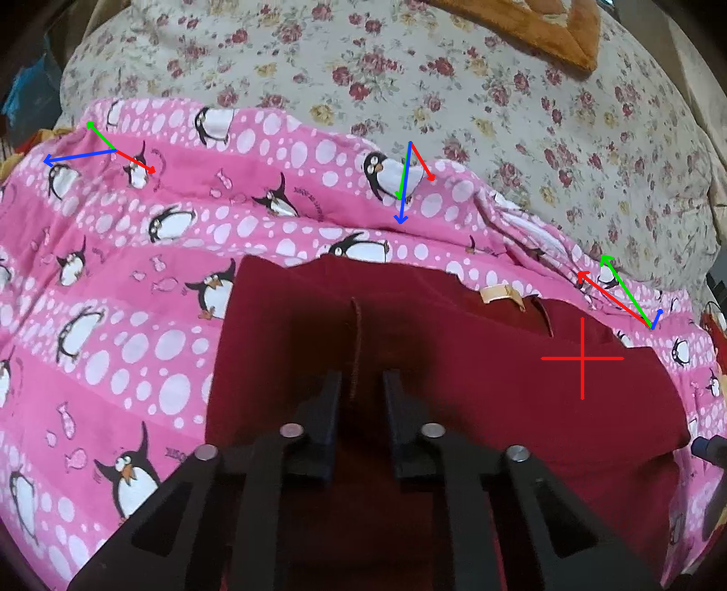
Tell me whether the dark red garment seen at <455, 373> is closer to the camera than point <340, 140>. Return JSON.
{"estimate": true}

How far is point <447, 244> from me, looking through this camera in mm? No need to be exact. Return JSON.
{"estimate_mm": 251}

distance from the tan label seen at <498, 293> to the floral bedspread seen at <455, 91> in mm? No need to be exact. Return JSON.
{"estimate_mm": 219}

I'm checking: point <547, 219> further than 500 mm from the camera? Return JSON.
{"estimate": false}

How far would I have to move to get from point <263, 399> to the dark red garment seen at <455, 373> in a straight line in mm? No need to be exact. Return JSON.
{"estimate_mm": 91}

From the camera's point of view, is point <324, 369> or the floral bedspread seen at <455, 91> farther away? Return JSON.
{"estimate": "floral bedspread seen at <455, 91>"}

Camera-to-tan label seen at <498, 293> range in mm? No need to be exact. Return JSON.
{"estimate_mm": 225}

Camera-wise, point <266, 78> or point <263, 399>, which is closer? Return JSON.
{"estimate": "point <263, 399>"}

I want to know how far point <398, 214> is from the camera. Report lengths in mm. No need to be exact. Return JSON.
{"estimate_mm": 237}

